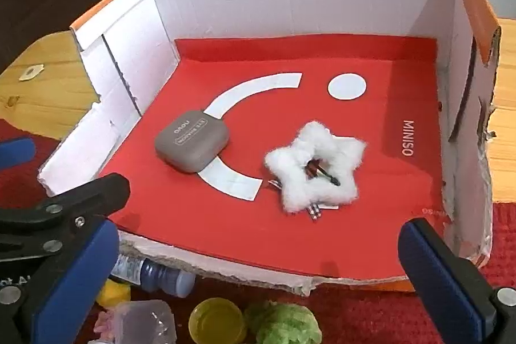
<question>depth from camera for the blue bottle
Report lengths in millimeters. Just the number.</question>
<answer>180</answer>
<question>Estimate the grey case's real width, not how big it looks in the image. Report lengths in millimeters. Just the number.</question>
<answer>49</answer>
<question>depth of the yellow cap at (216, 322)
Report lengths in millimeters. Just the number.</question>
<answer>166</answer>
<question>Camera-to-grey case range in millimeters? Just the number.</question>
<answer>255</answer>
